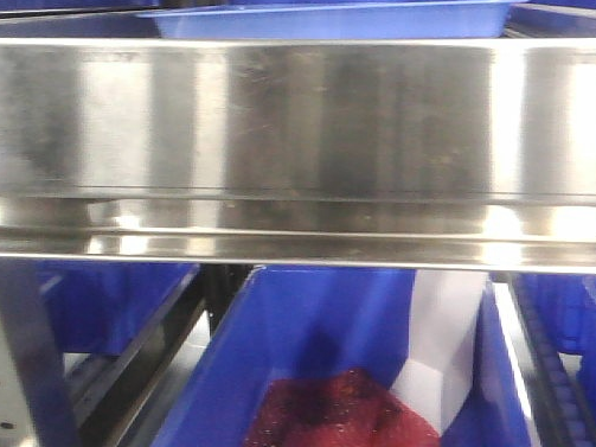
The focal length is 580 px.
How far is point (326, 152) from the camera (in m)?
0.247
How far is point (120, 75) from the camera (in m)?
0.244
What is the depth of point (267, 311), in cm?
87.6
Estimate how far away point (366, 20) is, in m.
0.479
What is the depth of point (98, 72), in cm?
24.4
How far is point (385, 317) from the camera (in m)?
0.869
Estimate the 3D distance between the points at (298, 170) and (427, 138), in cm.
5.7
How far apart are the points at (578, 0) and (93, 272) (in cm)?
83.6
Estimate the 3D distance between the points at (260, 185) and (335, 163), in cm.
3.5
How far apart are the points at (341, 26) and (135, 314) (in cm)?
72.4
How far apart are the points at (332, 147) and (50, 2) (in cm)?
68.9
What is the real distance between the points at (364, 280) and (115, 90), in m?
0.655
